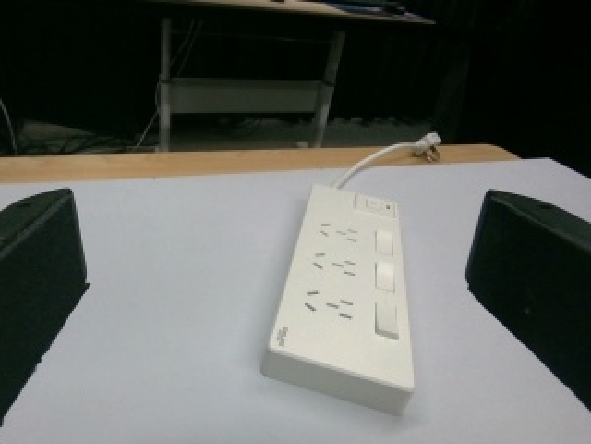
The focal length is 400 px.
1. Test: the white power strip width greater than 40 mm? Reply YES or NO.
YES.
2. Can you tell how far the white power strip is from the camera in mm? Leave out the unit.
240
